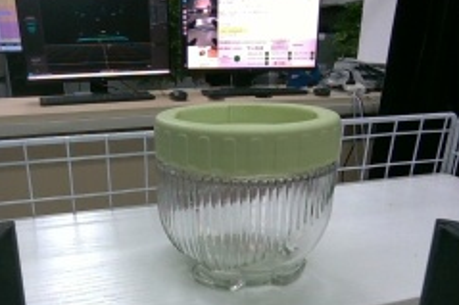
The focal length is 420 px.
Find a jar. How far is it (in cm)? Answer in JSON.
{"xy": [246, 198], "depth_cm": 15.7}
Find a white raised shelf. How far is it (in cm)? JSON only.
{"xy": [70, 290], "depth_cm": 18.6}
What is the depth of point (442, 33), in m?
1.175
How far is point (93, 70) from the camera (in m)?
1.669
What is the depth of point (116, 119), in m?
1.391
